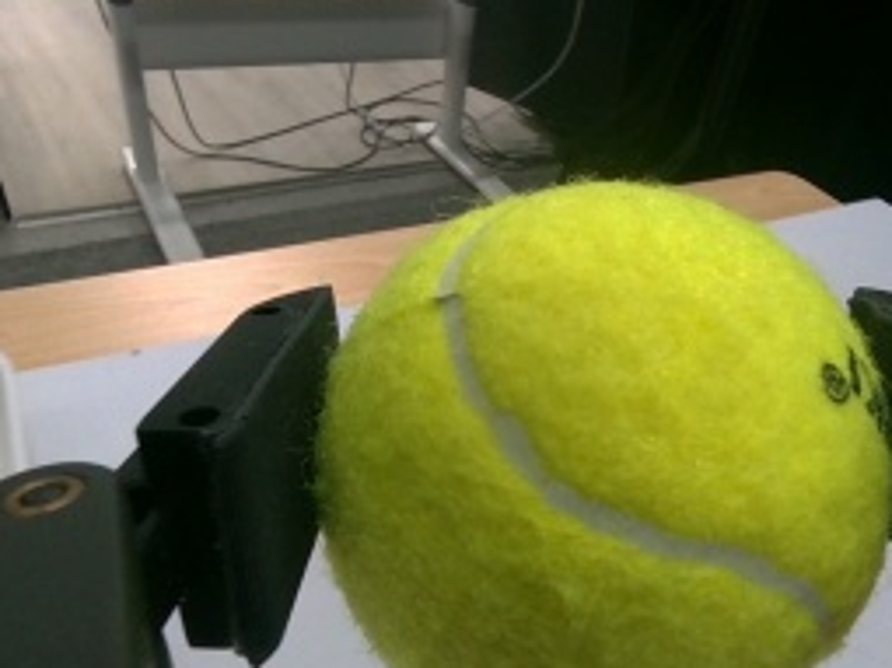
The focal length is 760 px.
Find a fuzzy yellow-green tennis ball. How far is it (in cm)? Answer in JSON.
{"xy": [606, 466], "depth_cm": 5.9}
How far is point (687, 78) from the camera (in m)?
1.654
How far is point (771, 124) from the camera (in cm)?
150.6
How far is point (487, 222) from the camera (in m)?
0.071
